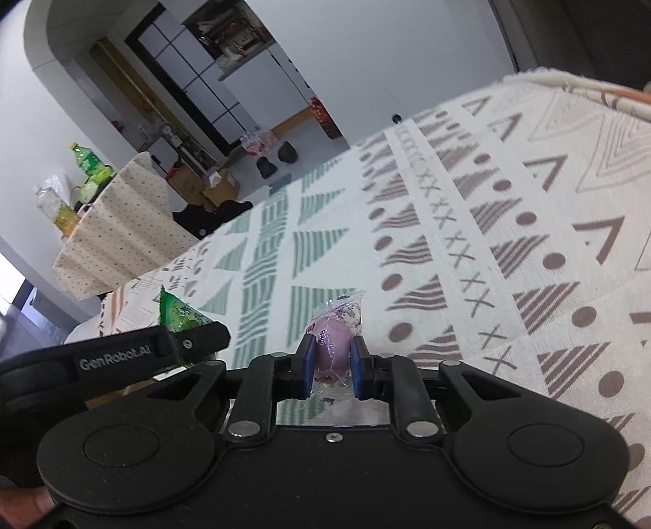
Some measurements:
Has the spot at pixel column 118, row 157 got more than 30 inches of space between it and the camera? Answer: yes
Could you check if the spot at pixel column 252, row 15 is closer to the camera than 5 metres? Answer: yes
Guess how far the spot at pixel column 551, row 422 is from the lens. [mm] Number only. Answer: 48
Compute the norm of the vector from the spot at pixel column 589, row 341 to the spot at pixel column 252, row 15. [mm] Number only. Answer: 3187
